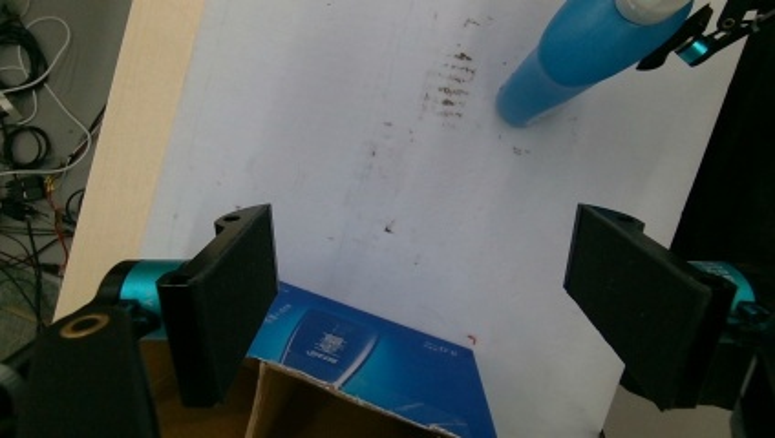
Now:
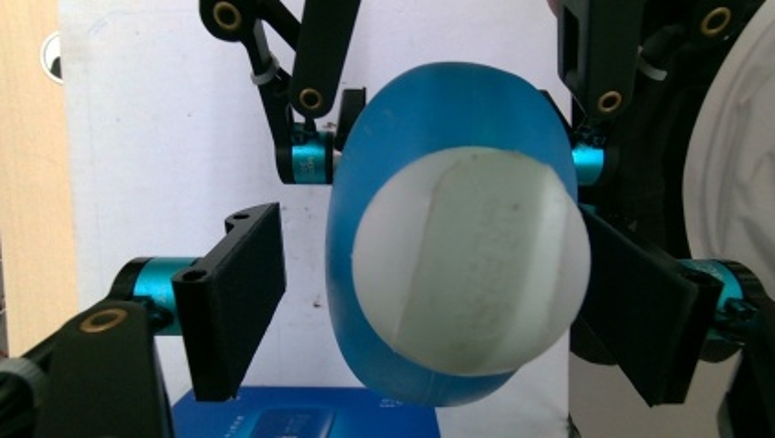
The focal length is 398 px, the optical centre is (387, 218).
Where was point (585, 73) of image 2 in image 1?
out of view
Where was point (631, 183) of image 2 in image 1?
[756, 211]
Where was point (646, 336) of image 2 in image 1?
on the gripper
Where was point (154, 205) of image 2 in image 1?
[265, 82]
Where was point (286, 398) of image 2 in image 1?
[331, 307]
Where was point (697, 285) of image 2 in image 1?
on the gripper
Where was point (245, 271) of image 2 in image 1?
on the gripper
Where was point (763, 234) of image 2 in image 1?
out of view
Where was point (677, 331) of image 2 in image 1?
on the gripper
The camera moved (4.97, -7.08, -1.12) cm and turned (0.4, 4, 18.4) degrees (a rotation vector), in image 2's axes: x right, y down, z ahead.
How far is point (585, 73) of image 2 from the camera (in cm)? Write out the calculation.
Same point in image 1: out of view, so can't triangulate
Estimated depth ≈ 9.3 cm
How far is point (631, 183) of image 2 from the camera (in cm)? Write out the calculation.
Same point in image 1: (756, 211)
Lens distortion: small
Corrected for the turn = (756, 211) rotated by (-0.4, -4, -18.4) degrees = (688, 109)
Shift in y = 109 - 183 = -74 px
Pixels from centre = 109 - 218 = -109 px
Depth = (focal length · move down - pixels from centre · move ahead) / shift = (398 · (-7.08) - (-109) · (-1.12)) / (-74) = (-2817.84 - 122.08) / (-74) = -2939.92 / (-74) = 39.7 cm
